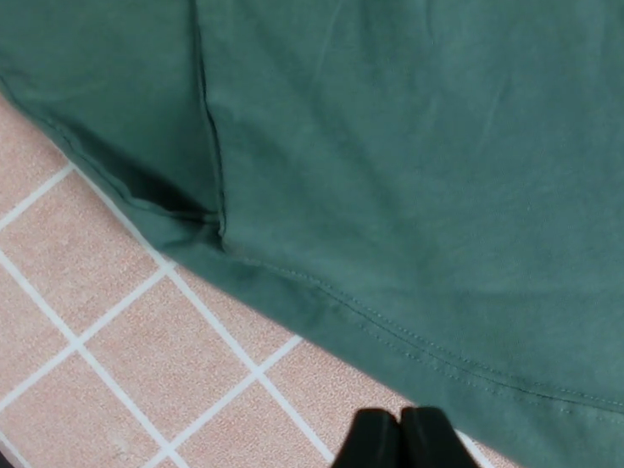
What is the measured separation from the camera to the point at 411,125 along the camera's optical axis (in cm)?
27.1

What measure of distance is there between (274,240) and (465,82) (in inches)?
3.46

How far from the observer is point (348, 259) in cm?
26.6

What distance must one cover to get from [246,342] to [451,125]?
0.10 m

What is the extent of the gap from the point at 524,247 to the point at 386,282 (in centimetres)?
5.1

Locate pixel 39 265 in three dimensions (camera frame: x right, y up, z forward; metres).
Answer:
(-0.095, -0.011, 0.278)

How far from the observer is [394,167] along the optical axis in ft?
0.89

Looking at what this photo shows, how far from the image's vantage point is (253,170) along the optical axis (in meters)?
0.27

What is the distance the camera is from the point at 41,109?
0.28 m

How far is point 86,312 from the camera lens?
0.28 metres

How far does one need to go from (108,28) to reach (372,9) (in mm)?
92

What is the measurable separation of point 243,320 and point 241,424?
3.7 centimetres

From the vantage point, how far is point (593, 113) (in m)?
0.27

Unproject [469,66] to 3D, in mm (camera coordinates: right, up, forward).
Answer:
(56, 59, 272)

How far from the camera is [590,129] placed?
0.882ft

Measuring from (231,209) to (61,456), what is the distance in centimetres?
10.6

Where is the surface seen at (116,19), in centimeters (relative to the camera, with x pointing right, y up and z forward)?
(-6.7, 7.4, 27.8)

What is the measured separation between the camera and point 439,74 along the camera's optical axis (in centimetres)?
27.2
